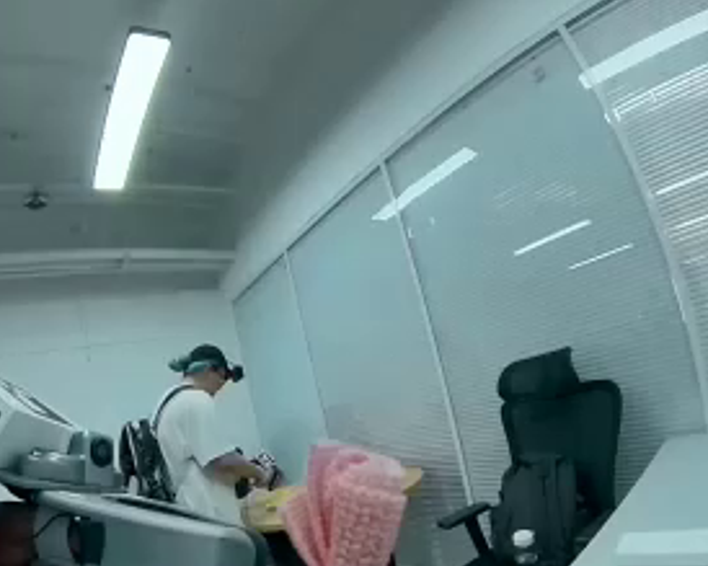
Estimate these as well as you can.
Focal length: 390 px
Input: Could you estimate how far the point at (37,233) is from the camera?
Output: 3.08 metres
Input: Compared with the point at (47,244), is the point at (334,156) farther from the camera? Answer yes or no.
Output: no
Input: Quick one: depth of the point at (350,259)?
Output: 2.54 metres
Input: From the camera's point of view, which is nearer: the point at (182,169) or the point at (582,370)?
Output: the point at (582,370)
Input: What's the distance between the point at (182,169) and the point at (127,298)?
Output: 1.34 metres
